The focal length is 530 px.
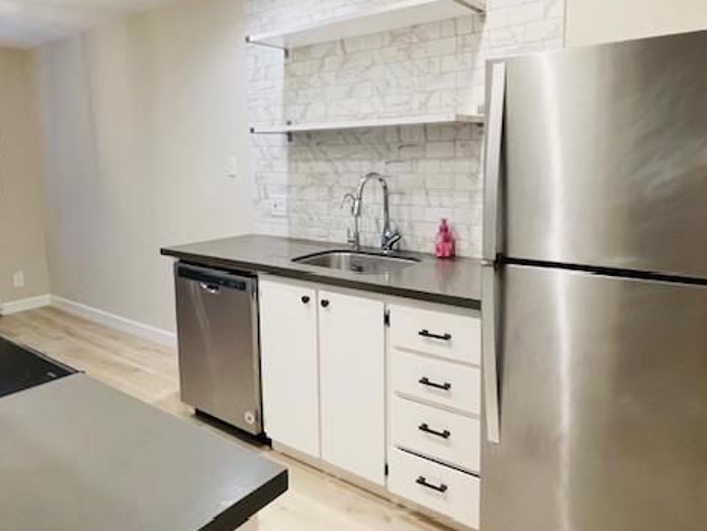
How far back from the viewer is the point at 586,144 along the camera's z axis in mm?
1358

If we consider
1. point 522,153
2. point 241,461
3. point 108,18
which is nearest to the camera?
point 241,461

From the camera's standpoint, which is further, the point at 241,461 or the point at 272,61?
the point at 272,61

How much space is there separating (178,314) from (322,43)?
168 centimetres

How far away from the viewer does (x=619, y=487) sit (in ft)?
4.82

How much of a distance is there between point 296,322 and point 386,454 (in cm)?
67

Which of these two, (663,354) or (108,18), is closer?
(663,354)

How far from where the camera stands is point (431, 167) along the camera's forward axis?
250cm

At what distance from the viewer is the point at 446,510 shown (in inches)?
80.6

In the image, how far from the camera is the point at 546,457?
1.58m

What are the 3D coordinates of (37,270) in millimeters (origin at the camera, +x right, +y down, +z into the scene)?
(-3147, 44, 5306)

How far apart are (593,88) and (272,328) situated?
1712 millimetres

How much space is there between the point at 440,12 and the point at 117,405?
6.58 feet

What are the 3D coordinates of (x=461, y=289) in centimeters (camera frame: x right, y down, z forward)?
(39, 8, 190)

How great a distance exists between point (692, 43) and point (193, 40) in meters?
3.13

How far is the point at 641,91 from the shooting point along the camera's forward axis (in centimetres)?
127

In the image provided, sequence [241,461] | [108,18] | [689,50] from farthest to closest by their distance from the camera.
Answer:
[108,18] → [689,50] → [241,461]

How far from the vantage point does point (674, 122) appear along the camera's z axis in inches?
48.7

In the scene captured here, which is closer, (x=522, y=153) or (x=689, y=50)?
(x=689, y=50)

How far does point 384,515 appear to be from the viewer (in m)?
2.23

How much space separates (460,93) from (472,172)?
363mm

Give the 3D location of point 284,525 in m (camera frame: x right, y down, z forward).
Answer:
(-0.28, 1.04, 2.19)

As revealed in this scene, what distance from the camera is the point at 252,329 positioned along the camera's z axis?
102 inches
